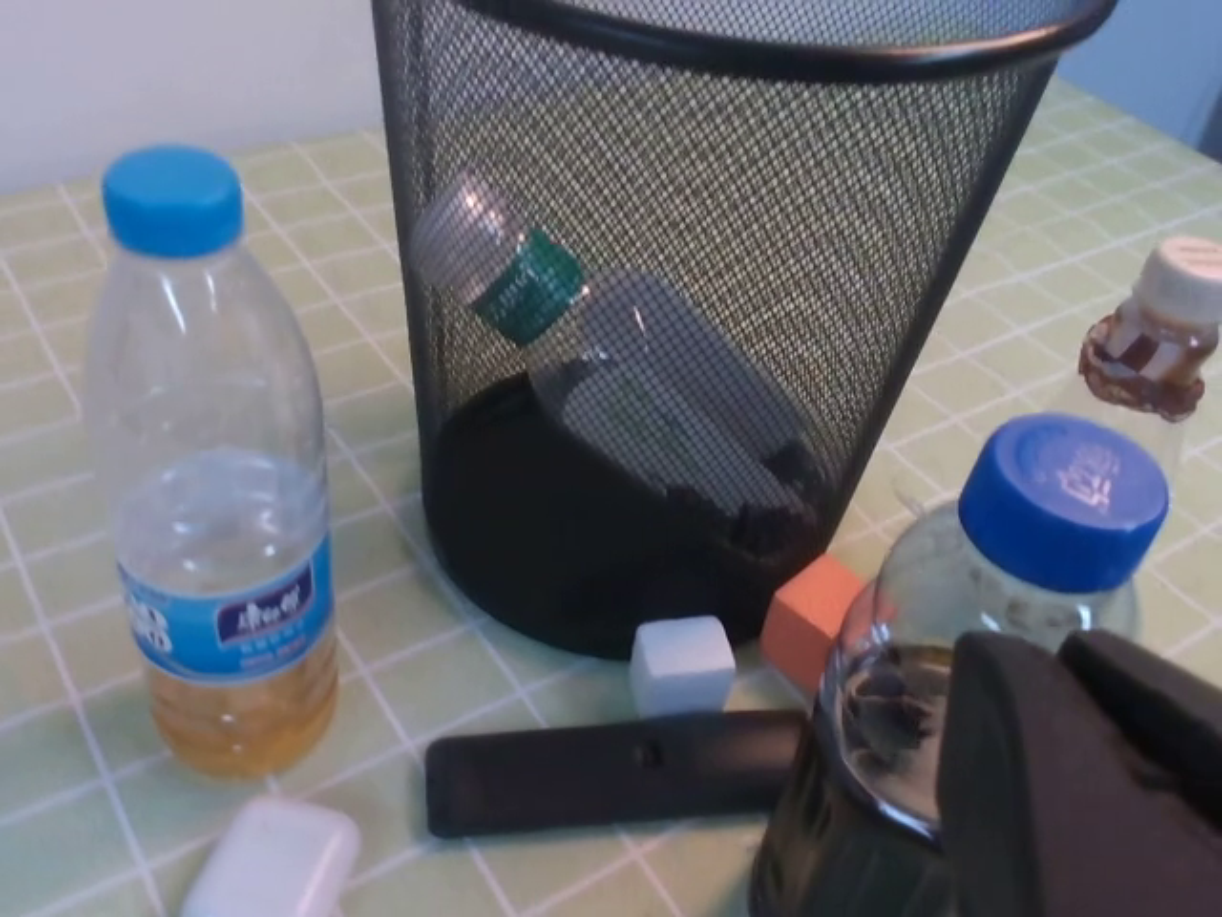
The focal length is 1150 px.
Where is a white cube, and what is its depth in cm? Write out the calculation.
Location: (680, 669)
Edges: (631, 671), (734, 660)
Apparent size = sqrt((734 - 631)**2 + (671 - 660)**2) = 104 px
Actual size ~ 3.8 cm
Depth = focal length * actual size / apparent size = 1150 * 3.8 / 104 = 42.0 cm
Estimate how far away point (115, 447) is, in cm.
29.9
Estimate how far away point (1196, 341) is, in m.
0.415
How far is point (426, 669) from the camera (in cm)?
44.4
